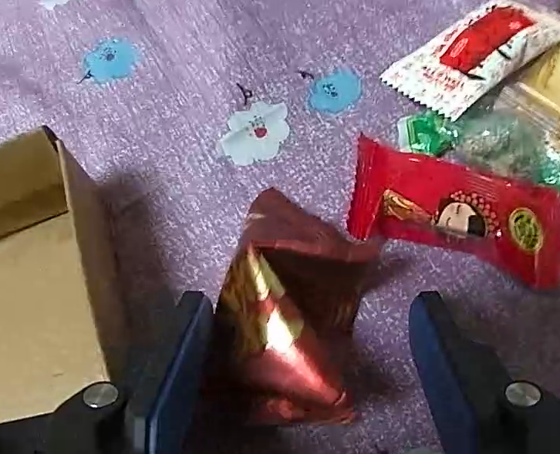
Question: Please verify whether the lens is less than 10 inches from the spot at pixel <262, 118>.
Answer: yes

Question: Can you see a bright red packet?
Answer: yes

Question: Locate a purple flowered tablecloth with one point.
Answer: <240, 8>

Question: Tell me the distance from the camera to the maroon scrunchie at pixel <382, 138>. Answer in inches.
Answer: maroon scrunchie not found

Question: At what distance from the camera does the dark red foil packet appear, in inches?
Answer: 4.3 inches

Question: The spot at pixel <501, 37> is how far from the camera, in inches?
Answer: 5.8 inches

